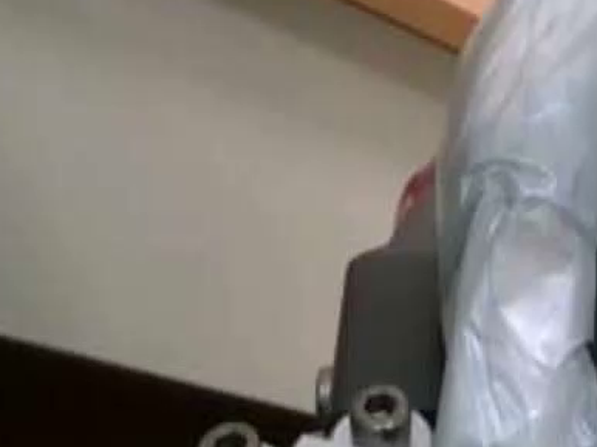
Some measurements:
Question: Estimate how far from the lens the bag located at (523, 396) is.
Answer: 0.090 meters

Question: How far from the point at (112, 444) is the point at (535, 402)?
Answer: 0.563 meters

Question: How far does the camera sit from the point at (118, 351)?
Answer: 0.317 meters

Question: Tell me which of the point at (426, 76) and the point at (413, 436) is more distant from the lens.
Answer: The point at (426, 76)

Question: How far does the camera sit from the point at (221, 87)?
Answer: 0.284 meters

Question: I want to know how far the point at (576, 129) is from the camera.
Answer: 0.107 meters

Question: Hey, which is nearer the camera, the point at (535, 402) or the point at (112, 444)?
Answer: The point at (535, 402)

